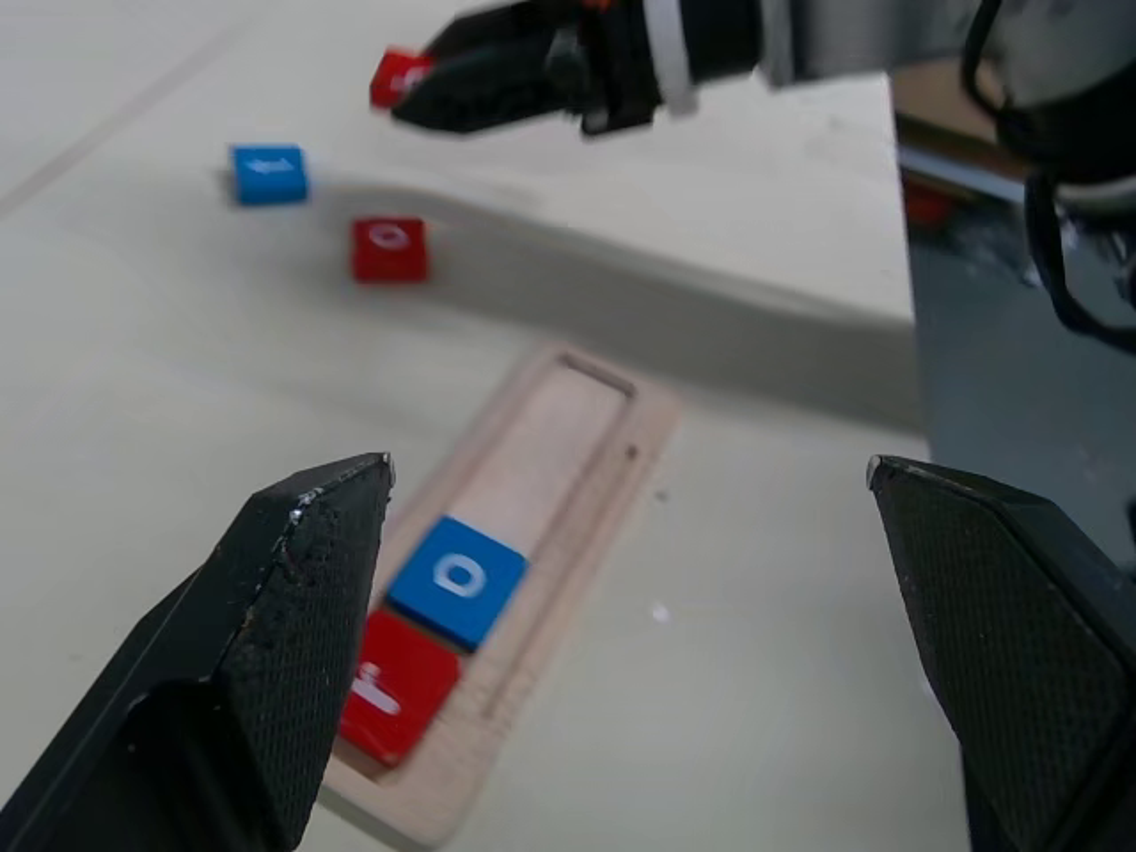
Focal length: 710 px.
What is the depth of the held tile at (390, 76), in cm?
29.0
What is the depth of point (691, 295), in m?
0.311
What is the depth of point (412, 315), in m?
0.277
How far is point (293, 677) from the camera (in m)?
0.070
